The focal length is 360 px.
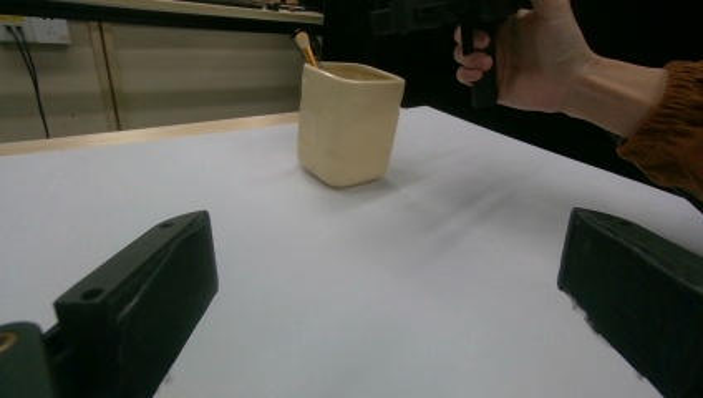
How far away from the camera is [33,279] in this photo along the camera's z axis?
0.216 metres

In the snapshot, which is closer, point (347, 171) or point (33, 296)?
point (33, 296)

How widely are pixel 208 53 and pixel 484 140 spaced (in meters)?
1.311

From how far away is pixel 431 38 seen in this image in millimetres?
1213

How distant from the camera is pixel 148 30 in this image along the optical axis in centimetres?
129.9

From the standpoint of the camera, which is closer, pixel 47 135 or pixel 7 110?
pixel 7 110

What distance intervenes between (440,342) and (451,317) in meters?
0.025

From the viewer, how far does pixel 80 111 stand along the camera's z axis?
1.245 m

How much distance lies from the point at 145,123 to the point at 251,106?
1.583ft

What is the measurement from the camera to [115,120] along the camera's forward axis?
4.398 feet

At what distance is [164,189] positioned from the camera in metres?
0.323

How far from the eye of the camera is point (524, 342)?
228 millimetres

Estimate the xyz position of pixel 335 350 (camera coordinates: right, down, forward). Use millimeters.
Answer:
(-9, 85, 203)

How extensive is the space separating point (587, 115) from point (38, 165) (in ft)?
1.688

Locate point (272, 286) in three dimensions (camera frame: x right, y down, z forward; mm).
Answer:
(-53, 58, 240)

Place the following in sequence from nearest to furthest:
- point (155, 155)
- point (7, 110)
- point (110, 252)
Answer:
point (110, 252) → point (155, 155) → point (7, 110)

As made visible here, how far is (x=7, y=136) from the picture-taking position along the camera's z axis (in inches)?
44.49

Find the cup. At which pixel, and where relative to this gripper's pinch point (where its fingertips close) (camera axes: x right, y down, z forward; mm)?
[349, 125], offset (-12, -76, 218)
